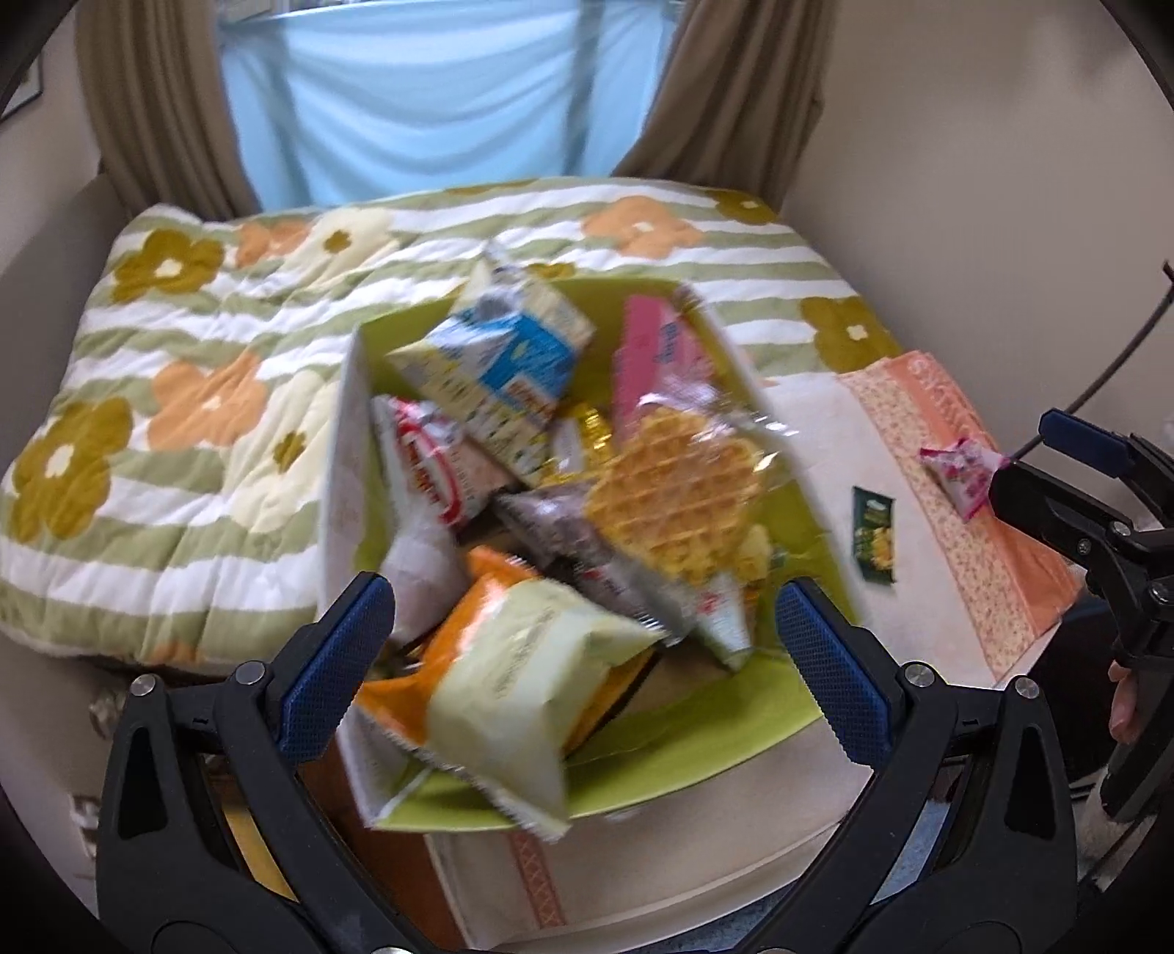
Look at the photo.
Does the waffle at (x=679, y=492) measure over 160 mm across? Answer in JSON. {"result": false}
In the wrist camera's frame, what's the left/right, up/down and forward/back translation from the waffle at (x=679, y=492) to the blue cloth at (x=356, y=100)? Give it in mm. No need to be exact. Count left and down and forward as positive. Answer in JSON. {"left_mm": 700, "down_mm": -1023, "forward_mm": 670}
